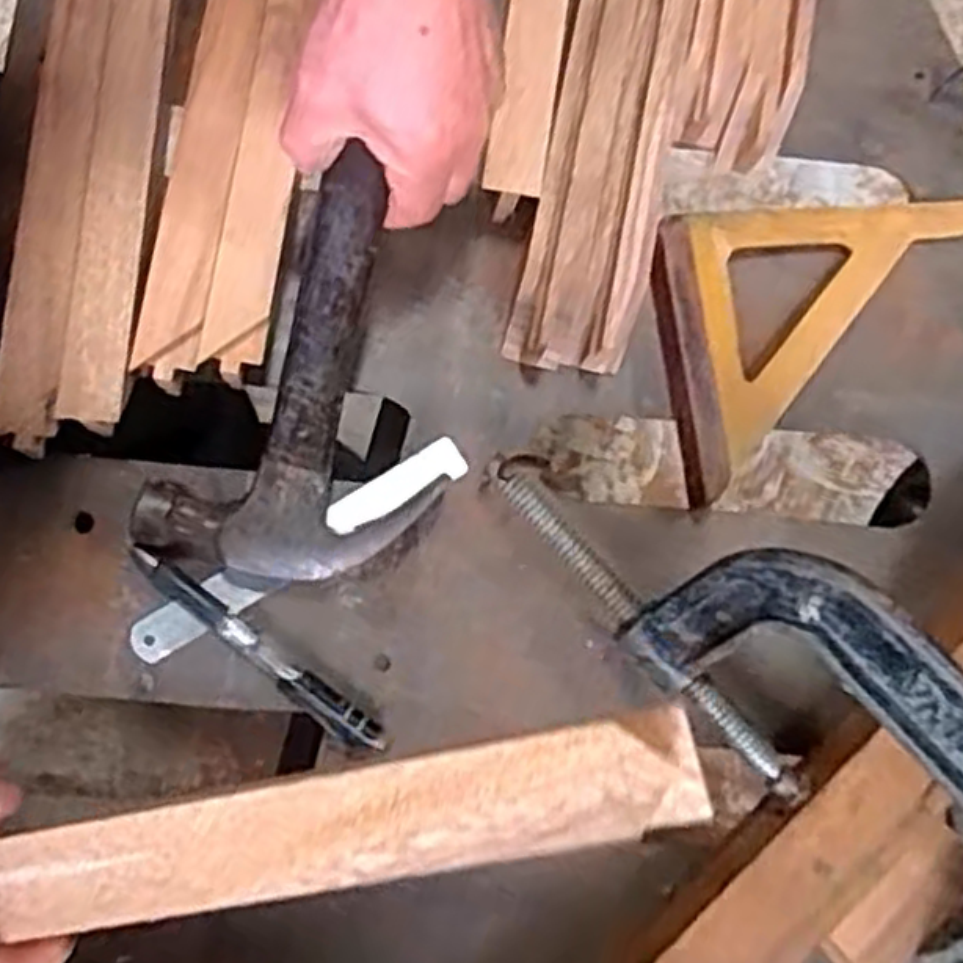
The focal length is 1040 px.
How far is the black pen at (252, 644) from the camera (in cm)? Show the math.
Edges: (132, 558), (382, 749)
Physical size parallel to the image plane ≈ 14.1 cm
Size in the image = √((382 − 132)² + (749 − 558)²) = 315 px
Distance = focal length × physical size ÷ size in the image = 1040 × 14.1 ÷ 315 = 46.6 cm
